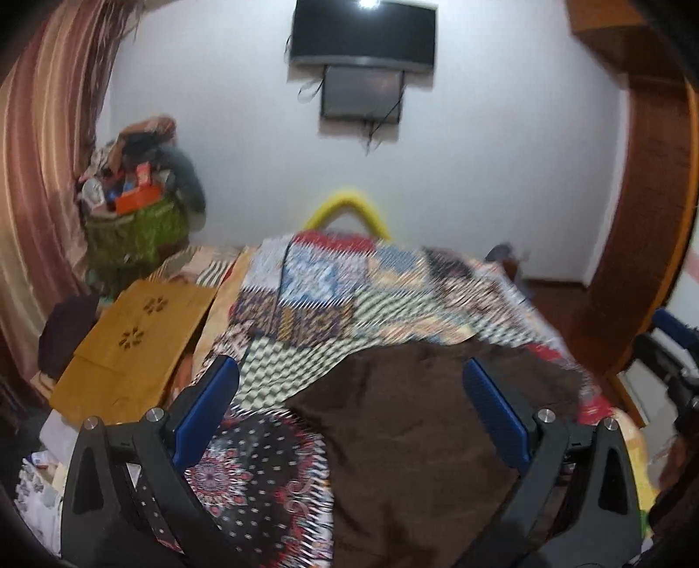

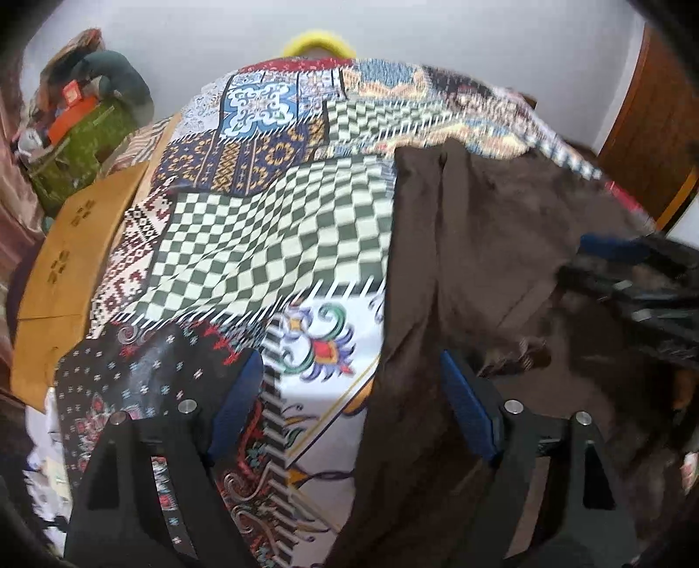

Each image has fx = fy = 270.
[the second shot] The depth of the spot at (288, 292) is 172 millimetres.
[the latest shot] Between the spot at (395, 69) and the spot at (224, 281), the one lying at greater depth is the spot at (395, 69).
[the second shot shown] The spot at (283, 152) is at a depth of 340 millimetres.
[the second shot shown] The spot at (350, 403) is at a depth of 130 millimetres.
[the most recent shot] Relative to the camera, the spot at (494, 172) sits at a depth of 197 millimetres.
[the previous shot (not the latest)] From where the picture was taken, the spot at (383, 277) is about 720 millimetres away.
